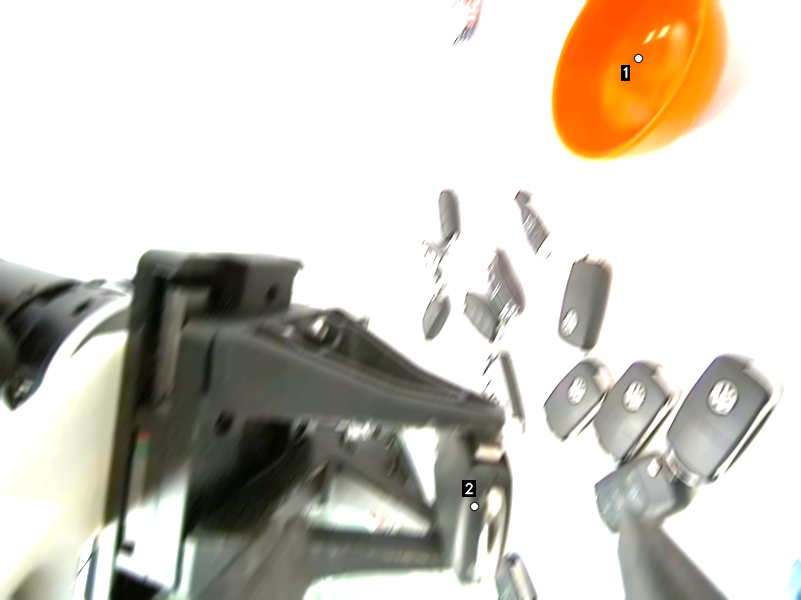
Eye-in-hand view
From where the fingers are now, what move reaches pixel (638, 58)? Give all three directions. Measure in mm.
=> To land the fingertips on pixel (638, 58), translate the gripper 118 millimeters to the right, 84 millimeters up and 267 millimeters forward.
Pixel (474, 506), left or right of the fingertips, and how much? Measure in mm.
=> I need to move sideways to line up with pixel (474, 506), and the move is 3 millimeters to the right.
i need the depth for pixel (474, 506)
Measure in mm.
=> Pixel (474, 506) sits 113 millimeters from the camera.
